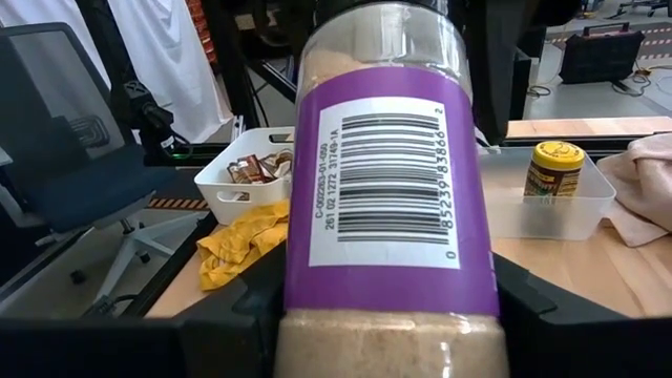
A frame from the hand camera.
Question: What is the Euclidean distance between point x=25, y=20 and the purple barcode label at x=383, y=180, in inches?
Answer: 108.8 inches or so.

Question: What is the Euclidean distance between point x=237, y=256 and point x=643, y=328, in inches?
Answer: 15.7 inches or so.

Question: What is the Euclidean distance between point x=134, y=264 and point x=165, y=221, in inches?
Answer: 15.7 inches or so.

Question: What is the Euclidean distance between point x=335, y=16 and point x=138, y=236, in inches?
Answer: 79.4 inches or so.

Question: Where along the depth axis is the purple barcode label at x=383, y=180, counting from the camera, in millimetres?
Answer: Roughly 59 millimetres.

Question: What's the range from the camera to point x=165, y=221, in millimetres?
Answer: 2124 millimetres from the camera.

